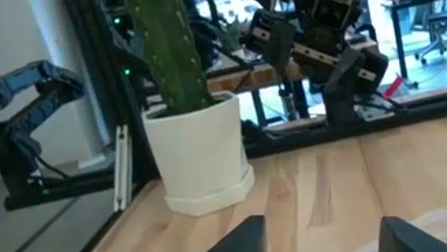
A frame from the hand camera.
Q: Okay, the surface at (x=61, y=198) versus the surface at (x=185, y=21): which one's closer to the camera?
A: the surface at (x=185, y=21)
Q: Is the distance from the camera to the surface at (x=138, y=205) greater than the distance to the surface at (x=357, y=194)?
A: yes
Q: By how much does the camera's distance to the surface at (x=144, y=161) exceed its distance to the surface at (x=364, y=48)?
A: 9.1 in
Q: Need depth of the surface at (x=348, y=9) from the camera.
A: 21.8 in
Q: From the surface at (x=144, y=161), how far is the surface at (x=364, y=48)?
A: 16.7 in
